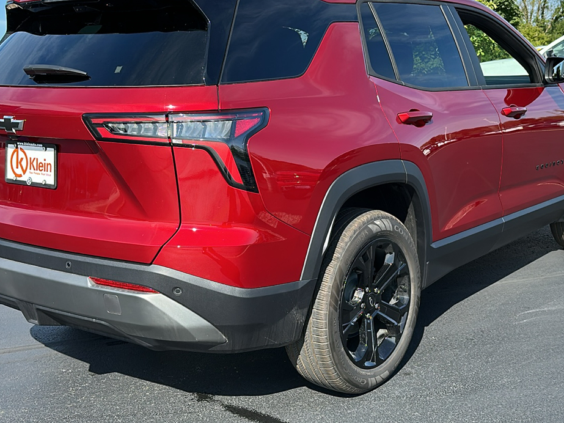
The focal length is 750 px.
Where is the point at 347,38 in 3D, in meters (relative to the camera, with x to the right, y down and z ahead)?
(0.29, -0.77, 3.29)

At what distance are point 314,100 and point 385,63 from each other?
2.10ft

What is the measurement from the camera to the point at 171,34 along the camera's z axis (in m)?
2.86

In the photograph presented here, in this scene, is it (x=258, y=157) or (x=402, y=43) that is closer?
(x=258, y=157)

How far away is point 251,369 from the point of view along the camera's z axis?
3692mm

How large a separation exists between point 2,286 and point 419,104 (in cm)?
200

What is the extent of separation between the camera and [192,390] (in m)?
3.49

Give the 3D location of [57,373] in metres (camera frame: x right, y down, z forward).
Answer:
(-1.09, 0.79, 3.76)

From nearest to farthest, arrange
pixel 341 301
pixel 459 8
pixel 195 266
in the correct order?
pixel 195 266 → pixel 341 301 → pixel 459 8

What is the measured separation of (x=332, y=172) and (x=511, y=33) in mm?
2294

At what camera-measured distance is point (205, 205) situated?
2.67 m

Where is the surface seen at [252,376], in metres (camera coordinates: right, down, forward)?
(-0.14, 0.79, 3.61)

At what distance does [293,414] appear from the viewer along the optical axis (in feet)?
10.5

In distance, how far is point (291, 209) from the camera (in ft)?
9.25

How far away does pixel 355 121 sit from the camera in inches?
123

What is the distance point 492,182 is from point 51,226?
236 centimetres

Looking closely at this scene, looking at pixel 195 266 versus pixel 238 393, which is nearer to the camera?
pixel 195 266

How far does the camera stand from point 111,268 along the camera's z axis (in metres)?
2.76

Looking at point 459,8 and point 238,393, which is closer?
point 238,393

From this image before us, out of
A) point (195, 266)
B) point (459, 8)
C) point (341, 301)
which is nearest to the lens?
point (195, 266)

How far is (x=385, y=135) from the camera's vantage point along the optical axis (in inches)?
128

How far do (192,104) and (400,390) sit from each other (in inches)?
65.4

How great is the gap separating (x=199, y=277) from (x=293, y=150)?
59cm
